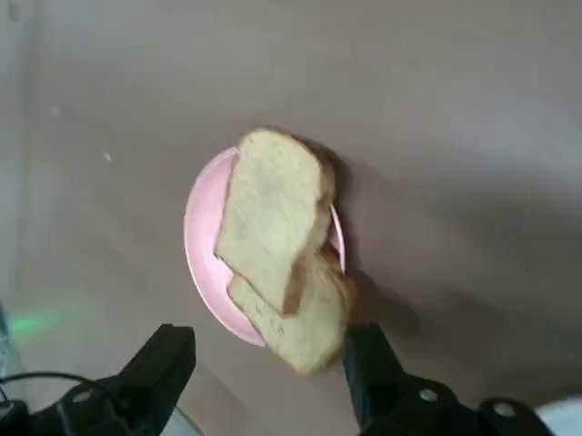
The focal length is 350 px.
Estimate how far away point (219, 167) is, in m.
0.369
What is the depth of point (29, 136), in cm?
67.0
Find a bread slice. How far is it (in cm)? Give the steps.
Location: (275, 218)
Edges: (259, 292), (293, 138)
Span in pixels = sqrt((293 - 259)^2 + (292 - 138)^2) = 158 px
True span ≈ 14.0 cm
Depth = focal length * true span / span in pixels = 350 * 14.0 / 158 = 31.0 cm
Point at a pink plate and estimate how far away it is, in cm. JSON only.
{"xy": [211, 274], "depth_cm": 40.6}
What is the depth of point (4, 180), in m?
0.767
